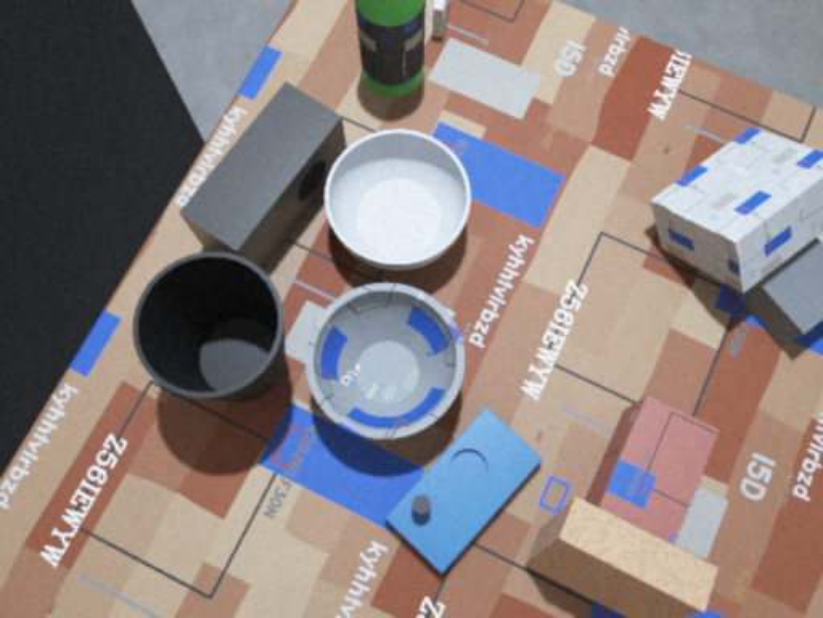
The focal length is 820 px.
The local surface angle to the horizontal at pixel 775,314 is 89°.
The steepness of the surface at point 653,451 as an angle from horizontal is 0°.
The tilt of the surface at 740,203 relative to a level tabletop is 38°.
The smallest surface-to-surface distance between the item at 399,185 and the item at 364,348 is 15mm.
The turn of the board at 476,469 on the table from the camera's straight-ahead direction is 43°.
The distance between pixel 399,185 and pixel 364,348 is 118mm.
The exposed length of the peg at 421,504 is 16mm.
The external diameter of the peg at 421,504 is 11mm.
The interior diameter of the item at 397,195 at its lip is 89mm.
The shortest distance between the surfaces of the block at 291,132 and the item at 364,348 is 63mm.
